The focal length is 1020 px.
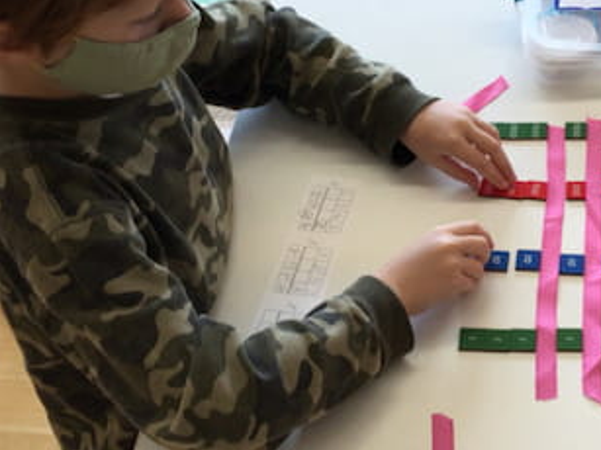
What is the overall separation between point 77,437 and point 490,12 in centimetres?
58

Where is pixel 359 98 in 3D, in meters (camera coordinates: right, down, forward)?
(0.05, -0.12, 0.95)

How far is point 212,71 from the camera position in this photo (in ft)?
3.25

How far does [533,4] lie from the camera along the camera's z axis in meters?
1.03

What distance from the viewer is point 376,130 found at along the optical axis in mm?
937

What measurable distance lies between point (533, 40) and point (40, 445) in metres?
0.62

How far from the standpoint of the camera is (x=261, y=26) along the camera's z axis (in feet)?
3.33

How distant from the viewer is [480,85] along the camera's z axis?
100cm

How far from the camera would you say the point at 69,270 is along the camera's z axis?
736mm

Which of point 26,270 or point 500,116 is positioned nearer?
point 26,270

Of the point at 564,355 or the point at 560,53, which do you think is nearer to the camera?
the point at 564,355

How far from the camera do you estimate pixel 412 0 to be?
3.61 ft

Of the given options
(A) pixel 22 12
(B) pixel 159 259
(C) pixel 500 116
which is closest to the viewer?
(A) pixel 22 12

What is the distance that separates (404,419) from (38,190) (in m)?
0.31

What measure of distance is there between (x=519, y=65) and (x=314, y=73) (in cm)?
21

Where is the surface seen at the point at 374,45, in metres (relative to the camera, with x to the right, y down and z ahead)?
(0.08, -0.19, 1.06)

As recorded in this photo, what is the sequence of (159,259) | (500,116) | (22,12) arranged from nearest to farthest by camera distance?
(22,12) < (159,259) < (500,116)

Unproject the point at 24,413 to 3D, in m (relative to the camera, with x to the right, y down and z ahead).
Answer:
(-0.27, 0.18, 1.05)

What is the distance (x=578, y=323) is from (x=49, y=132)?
426 mm

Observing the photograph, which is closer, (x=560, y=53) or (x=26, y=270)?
(x=26, y=270)

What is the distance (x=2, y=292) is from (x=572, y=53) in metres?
0.55

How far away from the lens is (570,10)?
1.01m

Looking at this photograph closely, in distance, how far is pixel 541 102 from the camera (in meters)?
0.97
